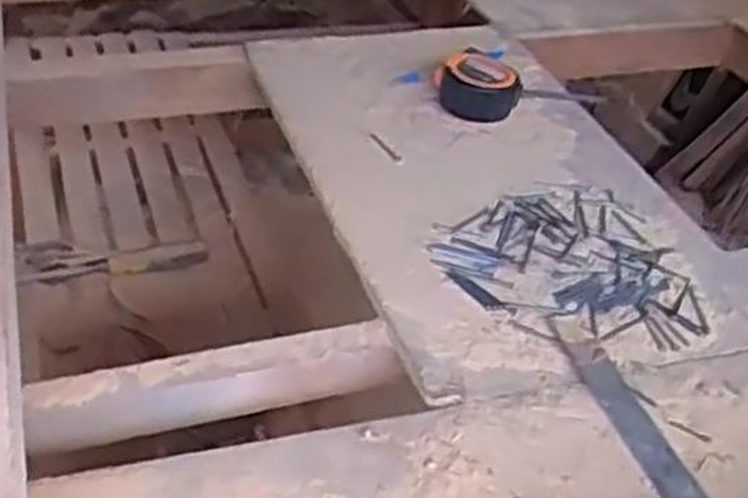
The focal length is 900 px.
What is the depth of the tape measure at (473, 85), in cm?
87.9
